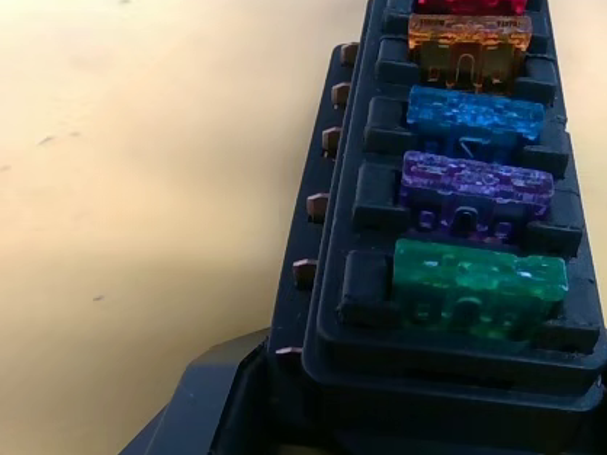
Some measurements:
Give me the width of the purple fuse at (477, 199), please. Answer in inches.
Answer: roughly 0.5 in
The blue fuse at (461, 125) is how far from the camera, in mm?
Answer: Roughly 98 mm.
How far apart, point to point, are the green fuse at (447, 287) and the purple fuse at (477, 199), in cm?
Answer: Straight line: 2.0 cm.
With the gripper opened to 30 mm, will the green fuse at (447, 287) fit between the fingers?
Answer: Yes.
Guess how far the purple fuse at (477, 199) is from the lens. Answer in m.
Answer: That's 0.084 m.
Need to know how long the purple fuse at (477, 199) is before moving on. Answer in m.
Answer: Probably 0.022 m.
